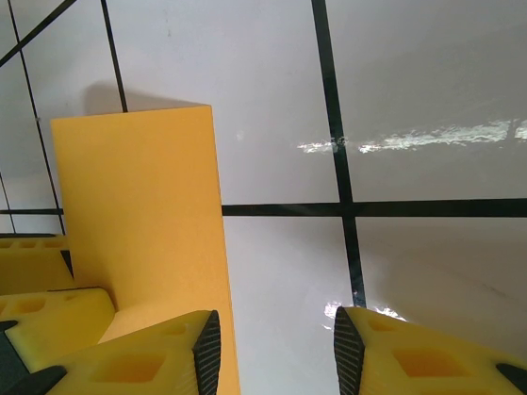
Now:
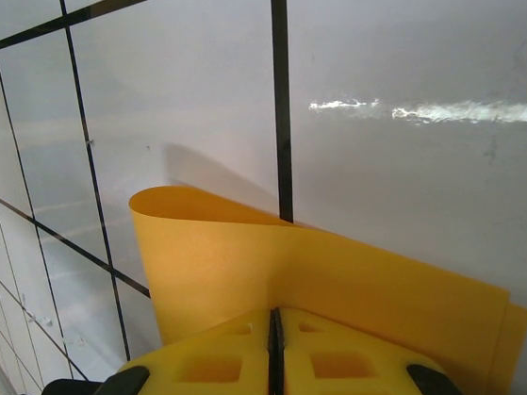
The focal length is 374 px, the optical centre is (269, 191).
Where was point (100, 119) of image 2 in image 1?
[42, 100]
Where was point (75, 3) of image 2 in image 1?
[23, 33]
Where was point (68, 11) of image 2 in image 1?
[20, 40]
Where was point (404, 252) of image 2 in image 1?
[161, 95]
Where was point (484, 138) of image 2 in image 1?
[166, 29]
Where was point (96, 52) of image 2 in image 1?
[36, 58]
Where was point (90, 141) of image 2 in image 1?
[38, 120]
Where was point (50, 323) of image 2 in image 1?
hidden
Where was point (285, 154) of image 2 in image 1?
[117, 72]
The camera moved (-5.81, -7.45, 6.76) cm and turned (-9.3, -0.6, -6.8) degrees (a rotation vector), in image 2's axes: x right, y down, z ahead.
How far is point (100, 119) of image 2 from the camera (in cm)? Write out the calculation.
Same point in image 1: (42, 100)
Lens distortion: small
Without the rotation = (42, 100) rotated by (9.3, 0.6, 6.8) degrees = (50, 5)
Shift in y = 5 − 119 = -114 px
Pixels from centre = 5 − 191 = -186 px
Depth = (focal length × move down − pixels from centre × move ahead) ÷ shift = (374 × (-7.45) − (-186) × 6.76) ÷ (-114) = (-2786.3 − (-1257.36)) ÷ (-114) = -1528.94 ÷ (-114) = 13.4 cm
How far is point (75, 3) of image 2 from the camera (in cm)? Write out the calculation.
Same point in image 1: (23, 33)
Lens distortion: small
Without the rotation = (23, 33) rotated by (9.3, 0.6, 6.8) degrees = (31, -75)
Shift in y = -75 − 3 = -78 px
Pixels from centre = -75 − 191 = -266 px
Depth = (focal length × move down − pixels from centre × move ahead) ÷ shift = (374 × (-7.45) − (-266) × 6.76) ÷ (-78) = (-2786.3 − (-1798.16)) ÷ (-78) = -988.14 ÷ (-78) = 12.7 cm
